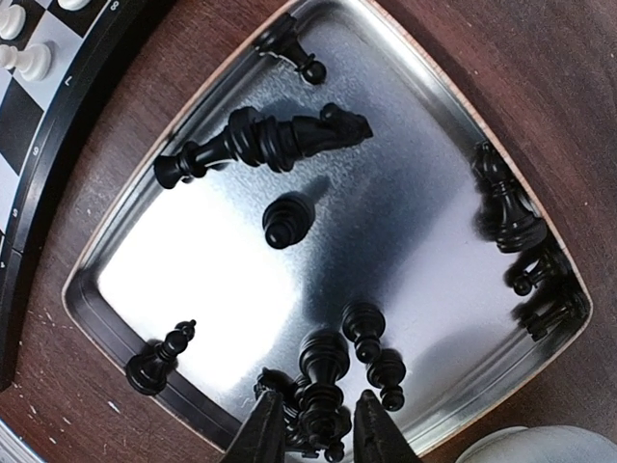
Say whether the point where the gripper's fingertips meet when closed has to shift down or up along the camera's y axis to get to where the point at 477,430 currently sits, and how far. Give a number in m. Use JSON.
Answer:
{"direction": "down", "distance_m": 0.051}

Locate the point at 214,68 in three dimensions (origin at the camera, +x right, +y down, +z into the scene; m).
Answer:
(-0.035, -0.056, 0.102)

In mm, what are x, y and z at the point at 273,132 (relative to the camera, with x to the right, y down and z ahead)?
(-11, -28, 91)

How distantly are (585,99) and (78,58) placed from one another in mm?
197

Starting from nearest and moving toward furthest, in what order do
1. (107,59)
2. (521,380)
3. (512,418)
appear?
1. (107,59)
2. (521,380)
3. (512,418)

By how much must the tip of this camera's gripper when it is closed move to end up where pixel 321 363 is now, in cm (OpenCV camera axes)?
(0.1, -0.6, 2.0)

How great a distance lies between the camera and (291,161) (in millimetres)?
95

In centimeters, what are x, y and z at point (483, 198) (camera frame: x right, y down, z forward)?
(6.1, -1.1, 10.7)

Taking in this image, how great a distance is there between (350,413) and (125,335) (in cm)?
10.8

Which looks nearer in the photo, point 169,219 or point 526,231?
point 526,231

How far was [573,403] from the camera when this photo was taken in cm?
13.0

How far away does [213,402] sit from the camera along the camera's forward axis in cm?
13.5

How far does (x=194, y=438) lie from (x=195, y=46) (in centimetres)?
18.4

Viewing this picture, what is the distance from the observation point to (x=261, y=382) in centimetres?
12.6

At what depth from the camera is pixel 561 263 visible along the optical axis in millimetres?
97

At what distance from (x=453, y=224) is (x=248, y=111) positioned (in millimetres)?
79

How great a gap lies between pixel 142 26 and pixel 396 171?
10.5cm

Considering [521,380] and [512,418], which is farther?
[512,418]

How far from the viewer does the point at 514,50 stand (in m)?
0.093

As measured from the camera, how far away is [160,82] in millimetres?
103

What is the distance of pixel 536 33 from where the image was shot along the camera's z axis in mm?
91

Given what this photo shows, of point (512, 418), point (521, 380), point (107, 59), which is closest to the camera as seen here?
point (107, 59)

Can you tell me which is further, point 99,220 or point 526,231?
point 99,220

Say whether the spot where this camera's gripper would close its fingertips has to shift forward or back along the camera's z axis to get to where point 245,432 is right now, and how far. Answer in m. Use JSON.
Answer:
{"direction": "back", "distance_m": 0.024}

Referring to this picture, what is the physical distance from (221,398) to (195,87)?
132 mm

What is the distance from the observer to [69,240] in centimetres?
12.0

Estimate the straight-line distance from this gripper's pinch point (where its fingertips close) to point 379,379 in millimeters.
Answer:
32
